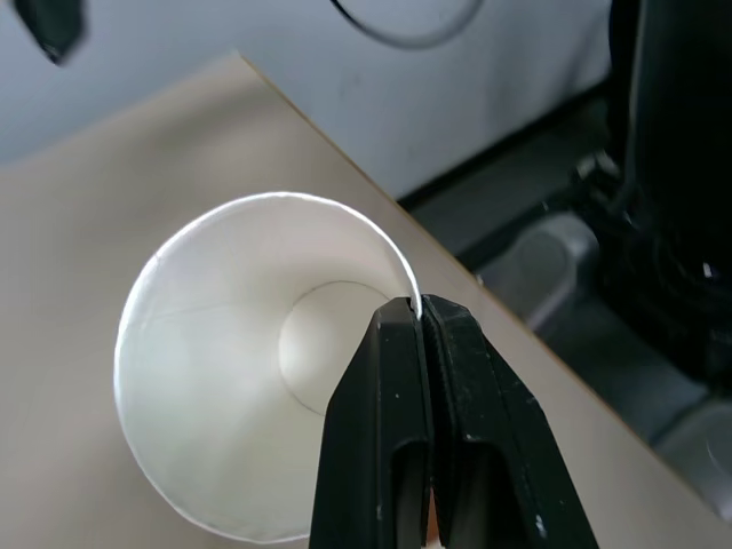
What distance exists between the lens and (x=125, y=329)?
4.31 inches

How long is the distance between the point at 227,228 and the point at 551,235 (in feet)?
1.513

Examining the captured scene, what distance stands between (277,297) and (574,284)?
43.4 cm

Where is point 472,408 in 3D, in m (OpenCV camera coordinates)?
(0.015, 0.018, 0.062)

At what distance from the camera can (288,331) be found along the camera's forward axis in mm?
163

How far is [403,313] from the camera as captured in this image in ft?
0.274

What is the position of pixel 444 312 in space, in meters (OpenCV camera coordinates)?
(0.014, 0.007, 0.081)

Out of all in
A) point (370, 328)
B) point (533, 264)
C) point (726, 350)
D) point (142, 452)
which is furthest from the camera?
point (533, 264)

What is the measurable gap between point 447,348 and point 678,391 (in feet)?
1.586

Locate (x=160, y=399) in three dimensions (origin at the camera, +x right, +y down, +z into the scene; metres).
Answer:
(-0.053, 0.032, 0.116)

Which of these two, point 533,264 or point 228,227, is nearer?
point 228,227

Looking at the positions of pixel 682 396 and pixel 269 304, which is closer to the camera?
pixel 269 304

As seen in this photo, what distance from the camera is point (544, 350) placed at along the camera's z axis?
312 mm

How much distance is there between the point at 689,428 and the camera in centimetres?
40.5

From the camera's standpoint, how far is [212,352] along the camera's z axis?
5.50 inches

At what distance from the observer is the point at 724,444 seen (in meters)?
0.384

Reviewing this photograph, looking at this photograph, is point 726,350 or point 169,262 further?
point 726,350

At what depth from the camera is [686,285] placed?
0.398 metres

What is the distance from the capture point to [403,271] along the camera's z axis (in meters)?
0.099

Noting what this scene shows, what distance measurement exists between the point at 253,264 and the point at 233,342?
2.8 centimetres

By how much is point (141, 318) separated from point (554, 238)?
1.575ft

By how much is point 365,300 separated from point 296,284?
25 mm

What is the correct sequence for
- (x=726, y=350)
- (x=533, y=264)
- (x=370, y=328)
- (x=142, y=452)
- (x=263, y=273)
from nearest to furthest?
1. (x=370, y=328)
2. (x=142, y=452)
3. (x=263, y=273)
4. (x=726, y=350)
5. (x=533, y=264)
